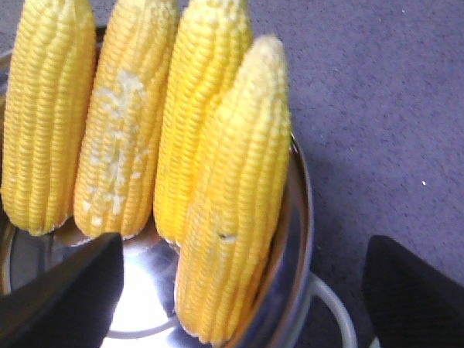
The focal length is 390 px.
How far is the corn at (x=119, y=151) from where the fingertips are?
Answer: 14.2 cm
